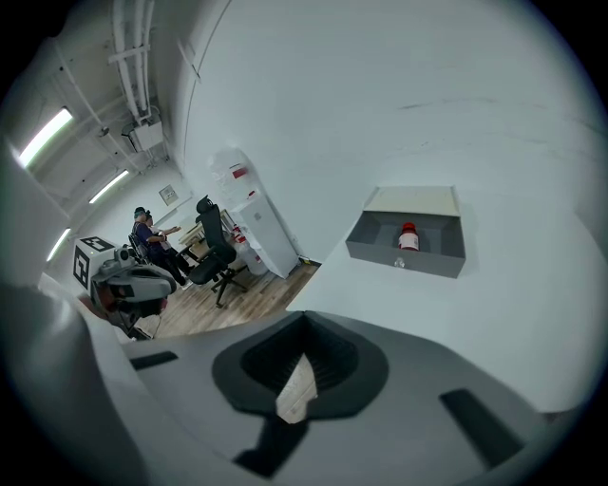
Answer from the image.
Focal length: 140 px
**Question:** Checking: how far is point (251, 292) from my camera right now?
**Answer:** 1.44 metres

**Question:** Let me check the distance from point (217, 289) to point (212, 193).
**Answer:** 1.50 metres

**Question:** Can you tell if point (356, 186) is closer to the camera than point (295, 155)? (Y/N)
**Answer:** Y

